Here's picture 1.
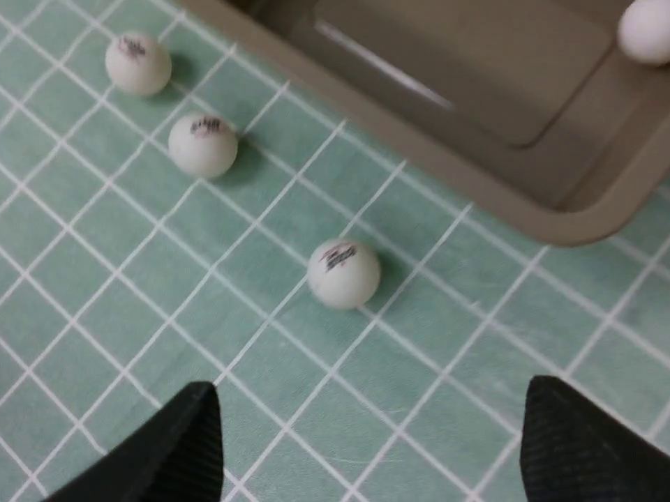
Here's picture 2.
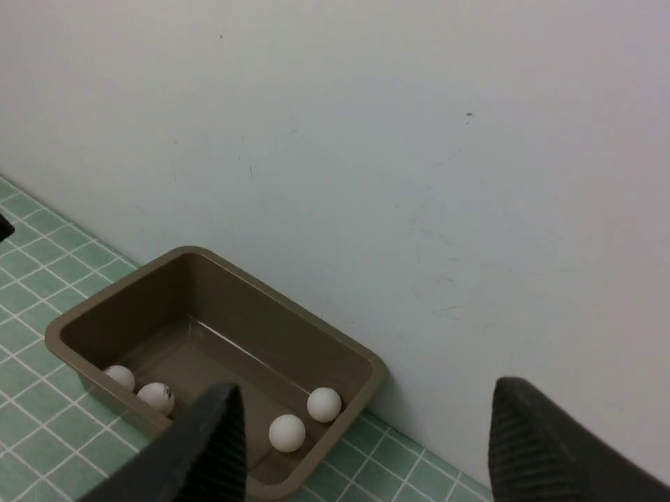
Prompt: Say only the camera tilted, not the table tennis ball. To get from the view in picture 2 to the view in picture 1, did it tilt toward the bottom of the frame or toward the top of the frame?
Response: Toward the bottom of the frame.

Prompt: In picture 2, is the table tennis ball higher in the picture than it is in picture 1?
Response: No.

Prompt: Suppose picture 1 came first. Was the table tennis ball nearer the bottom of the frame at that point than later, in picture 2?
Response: No.

